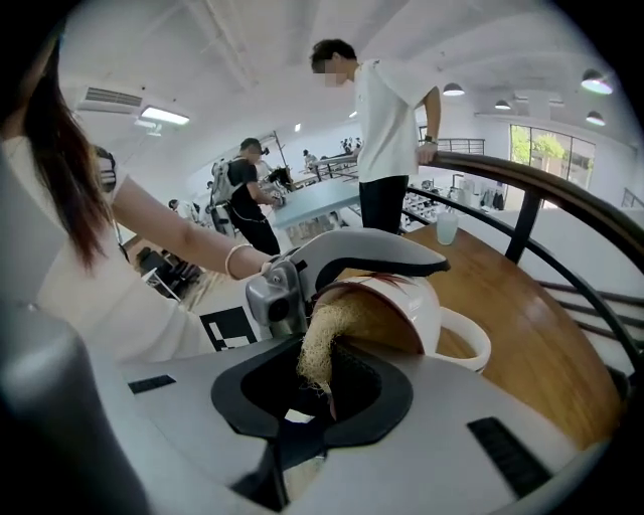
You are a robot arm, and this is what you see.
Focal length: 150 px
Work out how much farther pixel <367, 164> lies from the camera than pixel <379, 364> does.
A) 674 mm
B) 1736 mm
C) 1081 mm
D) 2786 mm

A

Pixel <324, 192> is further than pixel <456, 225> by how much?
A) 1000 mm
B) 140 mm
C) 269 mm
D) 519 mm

A

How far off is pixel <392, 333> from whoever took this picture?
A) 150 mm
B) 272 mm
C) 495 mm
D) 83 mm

D

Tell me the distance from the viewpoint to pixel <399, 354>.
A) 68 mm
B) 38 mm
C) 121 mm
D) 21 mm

A

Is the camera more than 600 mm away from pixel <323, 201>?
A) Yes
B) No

A

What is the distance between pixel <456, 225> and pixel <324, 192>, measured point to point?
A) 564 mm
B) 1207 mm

B

